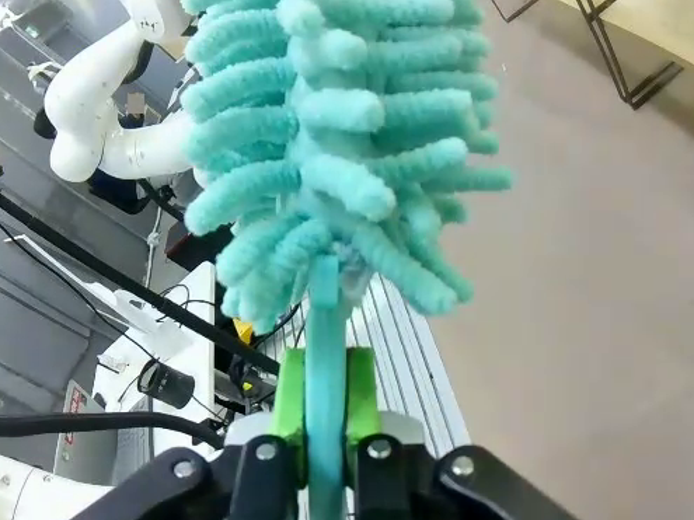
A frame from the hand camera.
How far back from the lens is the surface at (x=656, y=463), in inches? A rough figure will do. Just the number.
16

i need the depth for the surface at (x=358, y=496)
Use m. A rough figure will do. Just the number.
0.09

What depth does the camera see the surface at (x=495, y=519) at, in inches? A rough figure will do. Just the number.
3

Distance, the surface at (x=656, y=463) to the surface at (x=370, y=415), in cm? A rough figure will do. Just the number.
44

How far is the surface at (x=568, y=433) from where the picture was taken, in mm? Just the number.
477

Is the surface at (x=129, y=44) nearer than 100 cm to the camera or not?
yes

